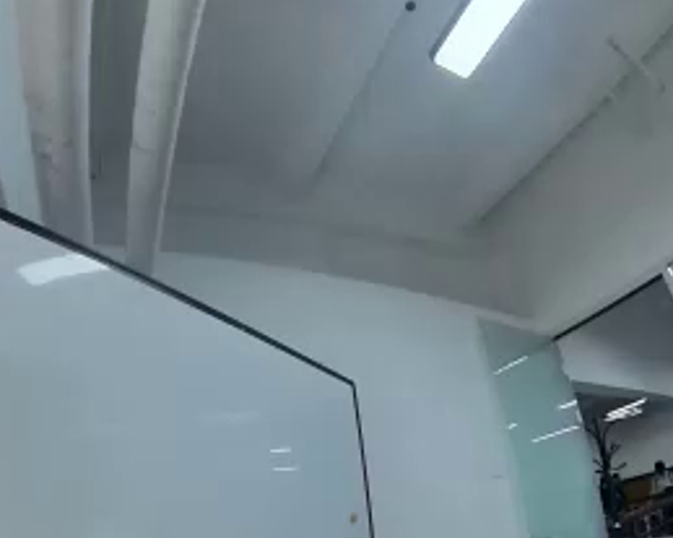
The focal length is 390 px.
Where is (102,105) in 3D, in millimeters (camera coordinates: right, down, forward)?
(-1162, -935, 1884)

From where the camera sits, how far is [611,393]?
9.228 ft

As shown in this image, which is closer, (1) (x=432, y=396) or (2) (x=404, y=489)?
(2) (x=404, y=489)

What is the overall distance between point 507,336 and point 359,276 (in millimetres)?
1112

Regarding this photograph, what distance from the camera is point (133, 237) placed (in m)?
1.07

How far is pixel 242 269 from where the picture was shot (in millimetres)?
1888

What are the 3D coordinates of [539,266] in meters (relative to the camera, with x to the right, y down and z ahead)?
(1.564, -0.080, 3.048)

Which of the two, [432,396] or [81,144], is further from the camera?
[432,396]

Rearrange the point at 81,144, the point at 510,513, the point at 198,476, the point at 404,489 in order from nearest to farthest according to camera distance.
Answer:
the point at 198,476, the point at 81,144, the point at 404,489, the point at 510,513

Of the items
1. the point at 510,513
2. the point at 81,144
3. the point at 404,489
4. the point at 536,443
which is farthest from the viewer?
the point at 536,443

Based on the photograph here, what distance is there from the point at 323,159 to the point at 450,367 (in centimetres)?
152.6

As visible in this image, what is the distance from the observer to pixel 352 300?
6.905ft

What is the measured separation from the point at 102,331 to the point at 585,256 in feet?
10.09

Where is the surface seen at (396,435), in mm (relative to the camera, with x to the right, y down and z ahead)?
(292, 734, 1676)

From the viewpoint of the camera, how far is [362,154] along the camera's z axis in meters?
2.71

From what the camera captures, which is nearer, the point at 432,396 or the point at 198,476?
the point at 198,476

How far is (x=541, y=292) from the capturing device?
299.3cm

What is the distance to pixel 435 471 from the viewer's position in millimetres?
1668

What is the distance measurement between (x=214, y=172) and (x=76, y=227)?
138.7cm

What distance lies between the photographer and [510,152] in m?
2.83

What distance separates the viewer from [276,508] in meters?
0.74

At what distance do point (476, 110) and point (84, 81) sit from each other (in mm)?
2368

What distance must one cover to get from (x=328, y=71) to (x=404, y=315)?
1.34m
